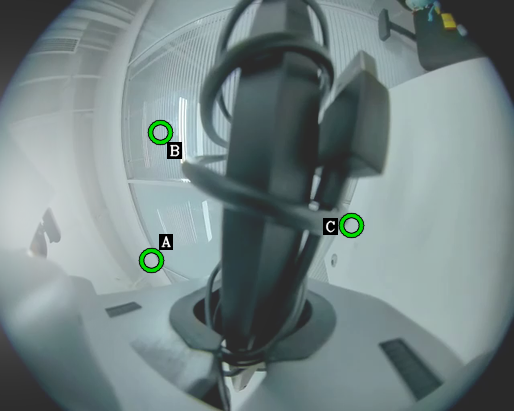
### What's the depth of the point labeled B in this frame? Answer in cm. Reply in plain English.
The z-distance from the camera to the point labeled B is 55.2 cm.

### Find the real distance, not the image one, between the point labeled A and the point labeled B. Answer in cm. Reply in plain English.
The point labeled A and the point labeled B are 155.9 cm apart.

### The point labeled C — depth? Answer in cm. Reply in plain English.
The point labeled C lies at roughly 40.2 cm from the camera.

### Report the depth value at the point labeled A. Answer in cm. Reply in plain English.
The distance from the camera to the point labeled A is 122.6 cm.

